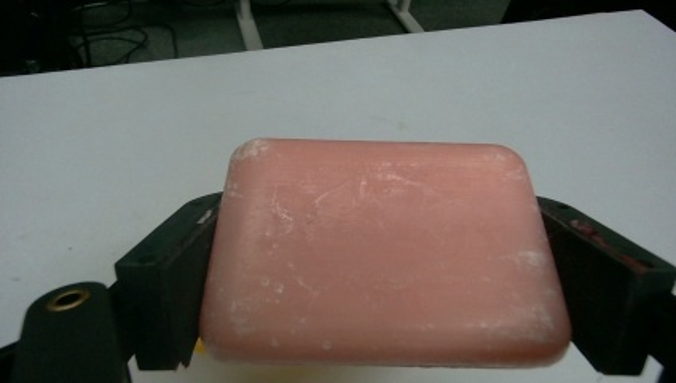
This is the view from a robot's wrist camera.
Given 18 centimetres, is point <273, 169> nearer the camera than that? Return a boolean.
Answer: True
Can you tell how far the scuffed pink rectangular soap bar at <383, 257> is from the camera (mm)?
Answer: I'd say 73 millimetres.
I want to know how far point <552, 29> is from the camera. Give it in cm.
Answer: Estimated at 40.3 centimetres.
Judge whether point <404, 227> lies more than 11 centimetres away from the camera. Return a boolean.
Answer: False
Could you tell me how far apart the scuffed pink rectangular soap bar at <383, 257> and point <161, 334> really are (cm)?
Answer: The distance is about 4.6 centimetres.
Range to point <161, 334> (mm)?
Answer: Roughly 65 millimetres.
